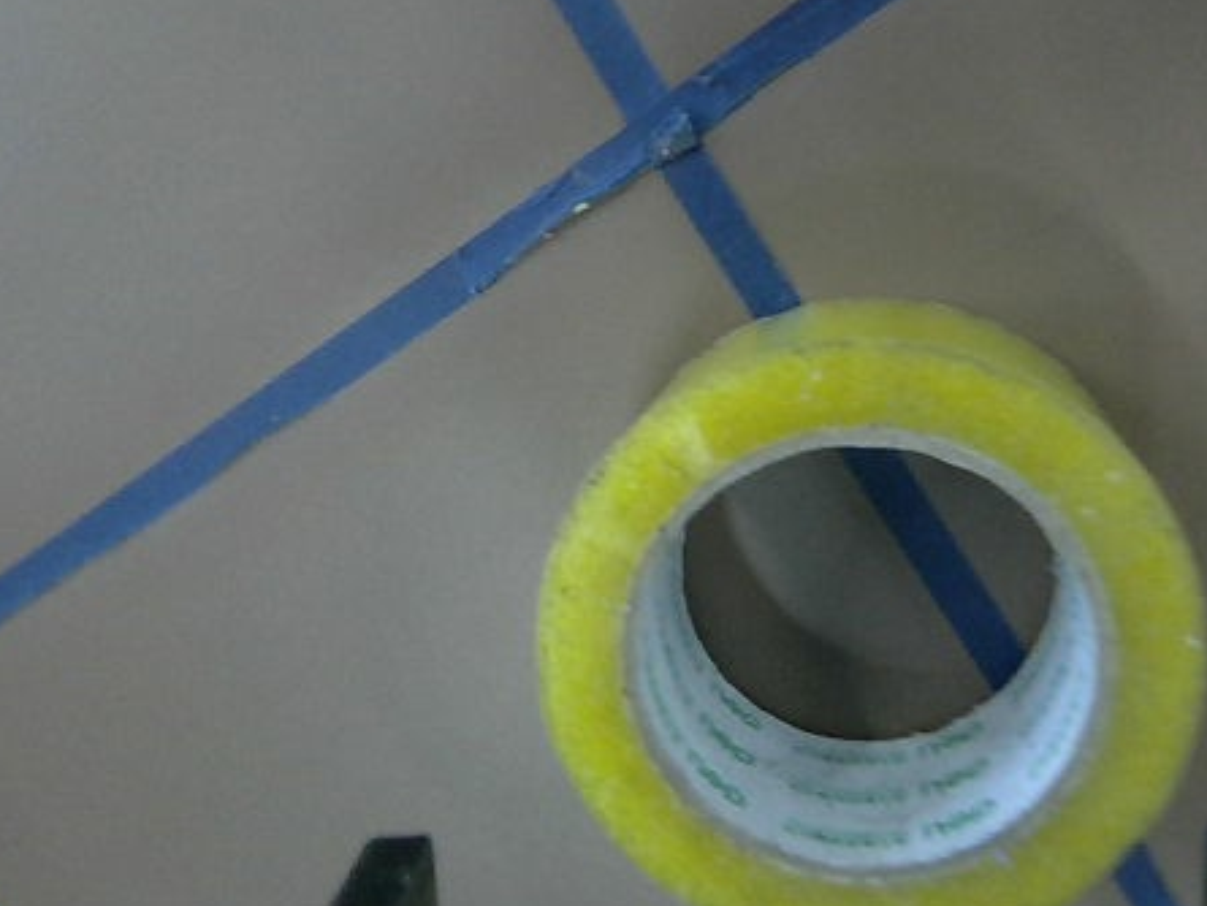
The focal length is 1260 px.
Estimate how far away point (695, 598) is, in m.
0.265
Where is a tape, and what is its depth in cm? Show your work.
Location: (934, 842)
Edge pixels: (646, 412), (1106, 873)
Apparent size = sqrt((1106 - 646)^2 + (873 - 412)^2) = 651 px
True size: about 11.3 cm
Depth = focal length * true size / apparent size = 1260 * 11.3 / 651 = 21.9 cm
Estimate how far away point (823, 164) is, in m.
0.242
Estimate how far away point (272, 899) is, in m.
0.293
